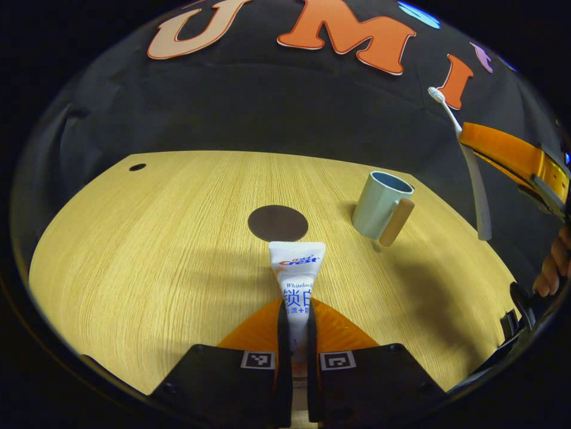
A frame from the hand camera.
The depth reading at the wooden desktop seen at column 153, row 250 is 23 centimetres.
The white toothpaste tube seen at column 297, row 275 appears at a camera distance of 14 centimetres.
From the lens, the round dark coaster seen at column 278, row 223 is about 33 centimetres away.
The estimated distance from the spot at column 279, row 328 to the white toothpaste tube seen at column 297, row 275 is 6 centimetres.
